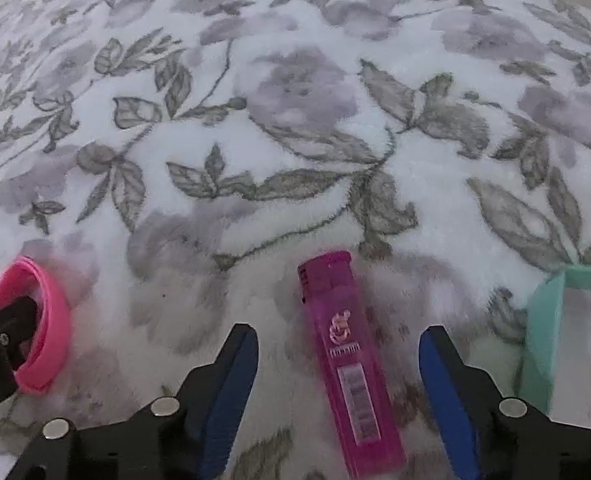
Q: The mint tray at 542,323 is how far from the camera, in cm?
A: 10.7 cm
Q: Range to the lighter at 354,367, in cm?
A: 12.1 cm
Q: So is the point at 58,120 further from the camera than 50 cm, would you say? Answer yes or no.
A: no
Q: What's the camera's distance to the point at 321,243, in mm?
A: 154 mm
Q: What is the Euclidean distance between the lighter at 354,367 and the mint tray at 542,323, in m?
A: 0.065 m
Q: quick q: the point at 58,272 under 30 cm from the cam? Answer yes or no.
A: yes
